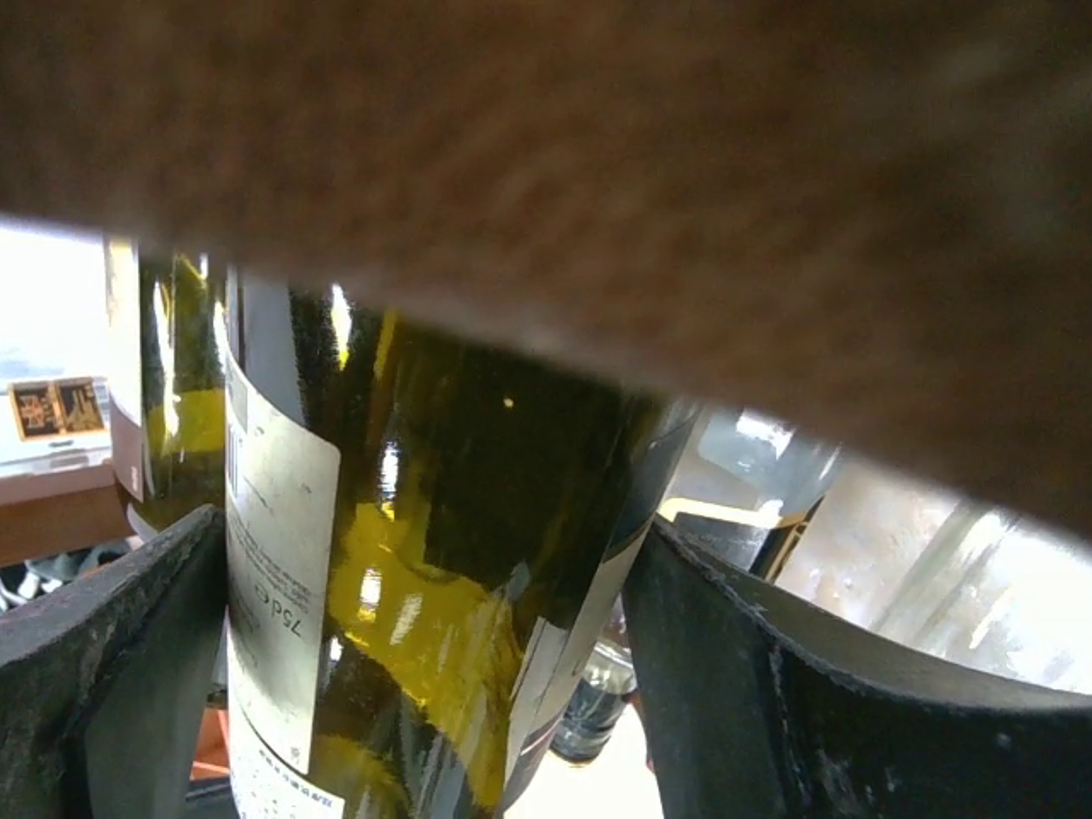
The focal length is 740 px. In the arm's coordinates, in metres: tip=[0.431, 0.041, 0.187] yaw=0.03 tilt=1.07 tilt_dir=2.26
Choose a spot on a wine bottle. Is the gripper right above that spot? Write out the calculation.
Wine bottle: at (758, 470)
Spot straight below the gripper: (699, 460)
Error right in the picture: about 0.016 m
Error up in the picture: about -0.001 m
Picture right, in the arm's axes = (cos(yaw), sin(yaw)) = (cos(0.03), sin(0.03)) = (1.000, 0.030)
Picture up, in the arm's axes = (-sin(yaw), cos(yaw)) = (-0.030, 1.000)
Move = error right * picture right + error up * picture up = 0.016 * (1.000, 0.030) + (-0.001) * (-0.030, 1.000) = (0.016, -0.001) m
Goal = tip + move = (0.431, 0.041) + (0.016, -0.001) = (0.447, 0.040) m
Length of the move = sqrt(0.016^2 + (-0.001)^2) = 0.016 m
Lined up (within 0.02 m)? 0.016 < 0.02, so yes
